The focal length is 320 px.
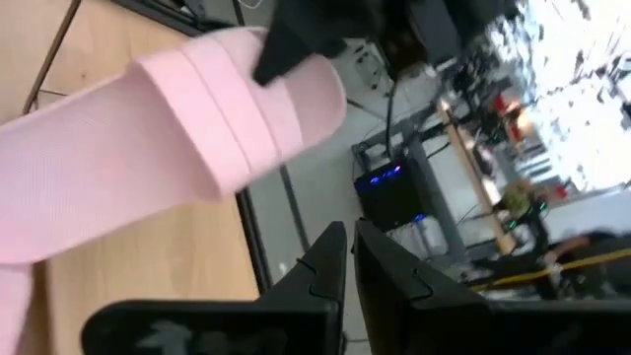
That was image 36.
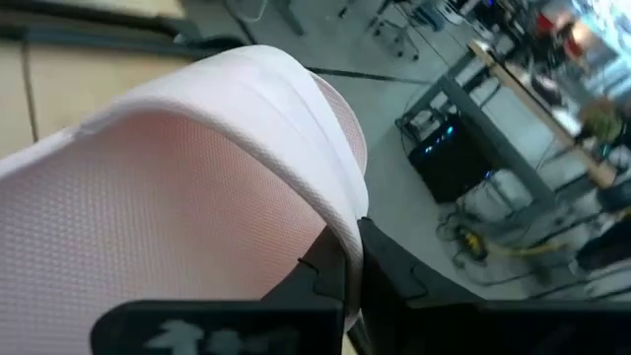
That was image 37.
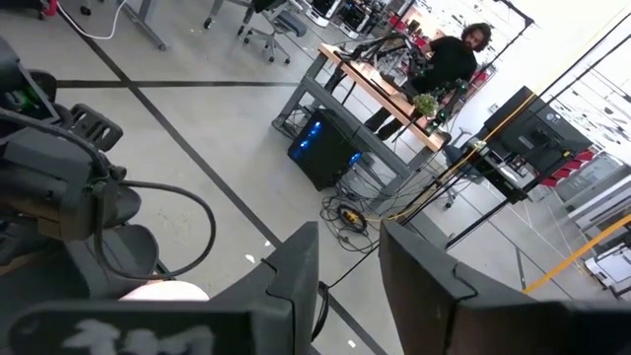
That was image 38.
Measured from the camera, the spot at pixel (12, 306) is 0.33 m away.
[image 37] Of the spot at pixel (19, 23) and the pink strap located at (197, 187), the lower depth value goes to the pink strap located at (197, 187).
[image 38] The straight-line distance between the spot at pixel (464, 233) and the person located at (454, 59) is 1.55 m.
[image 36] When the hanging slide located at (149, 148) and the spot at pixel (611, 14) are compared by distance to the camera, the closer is the hanging slide located at (149, 148).
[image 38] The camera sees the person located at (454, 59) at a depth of 2.72 m.
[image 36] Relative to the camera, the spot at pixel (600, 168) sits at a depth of 2.67 m.
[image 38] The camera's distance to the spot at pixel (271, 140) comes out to 2.72 m.
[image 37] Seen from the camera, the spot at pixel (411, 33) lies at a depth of 4.07 m.
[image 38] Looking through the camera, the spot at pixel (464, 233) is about 2.91 m away.
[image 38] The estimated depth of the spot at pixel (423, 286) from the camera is 0.07 m.
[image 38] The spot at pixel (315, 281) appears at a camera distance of 0.09 m.
